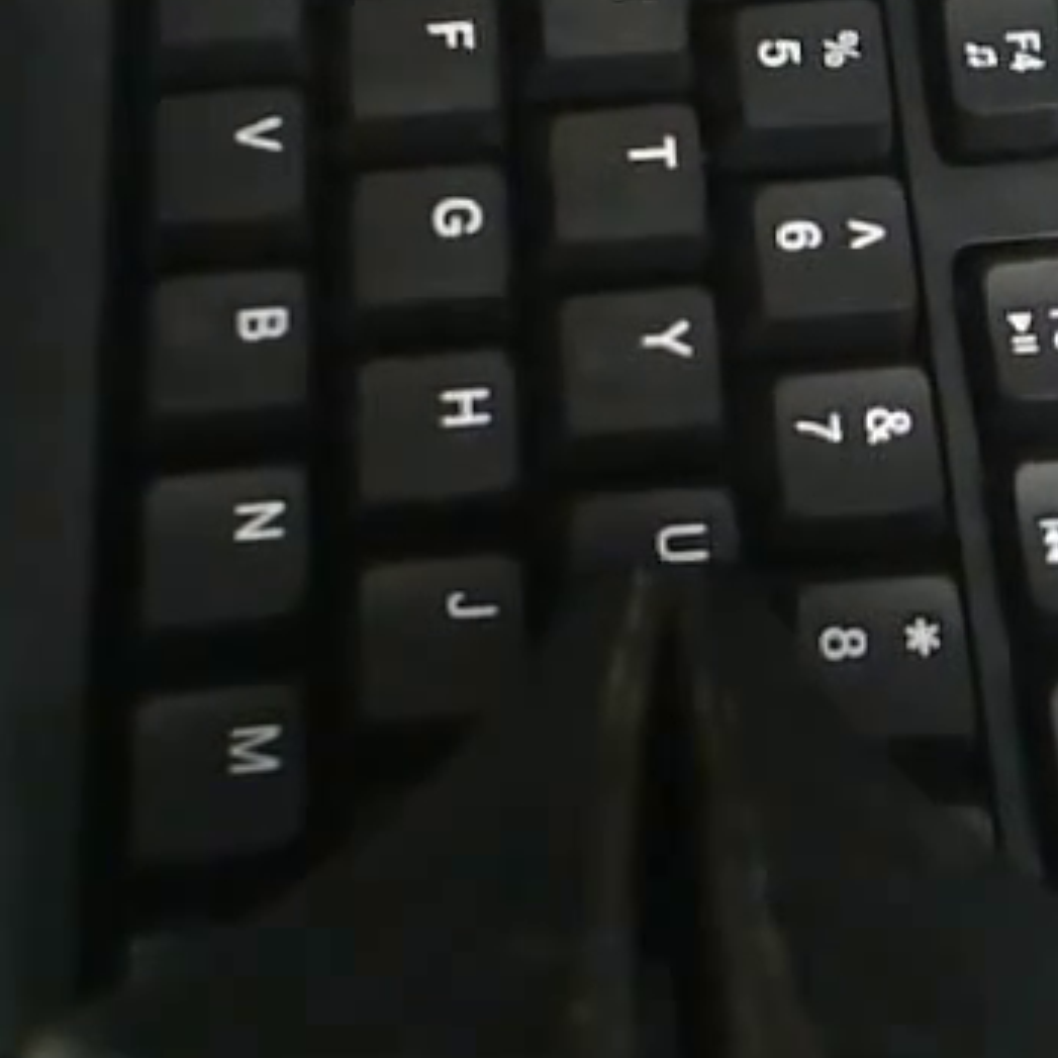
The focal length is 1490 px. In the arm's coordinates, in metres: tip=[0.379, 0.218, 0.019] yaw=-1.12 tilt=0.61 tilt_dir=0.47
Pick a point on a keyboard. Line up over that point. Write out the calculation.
Keyboard: pixel (419, 150)
Going straight down, the gripper lands at: (663, 750)
Error right in the picture ~ -0.023 m
Error up in the picture ~ 0.056 m
Picture right, in the arm's axes = (cos(yaw), sin(yaw)) = (cos(-1.12), sin(-1.12)) = (0.436, -0.900)
Picture up, in the arm's axes = (-sin(yaw), cos(yaw)) = (0.900, 0.436)
Move = error right * picture right + error up * picture up = -0.023 * (0.436, -0.900) + 0.056 * (0.900, 0.436) = (0.040, 0.045) m
Target = tip + move = (0.379, 0.218) + (0.040, 0.045) = (0.419, 0.263) m
Distance to move = sqrt(0.040**2 + 0.045**2) = 0.060 m
Lined up before the move (within 0.02 m)? 0.060 >= 0.02, so no
